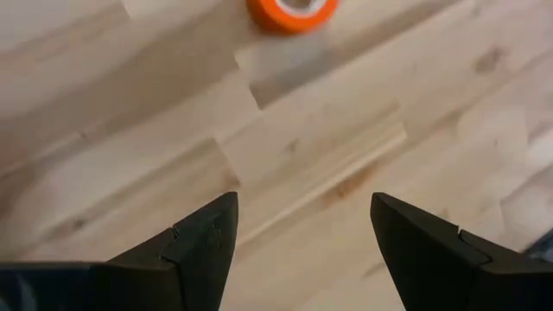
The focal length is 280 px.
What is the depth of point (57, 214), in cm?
18.2
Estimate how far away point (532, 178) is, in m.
0.331
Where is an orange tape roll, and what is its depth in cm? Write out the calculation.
Position in the image: (281, 18)
Opposite edges: (252, 16), (330, 16)
Span in the image = 330 - 252 = 78 px
True span ≈ 5.4 cm
Depth = focal length * true span / span in the image = 280 * 5.4 / 78 = 19.4 cm
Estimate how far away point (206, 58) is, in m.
0.190
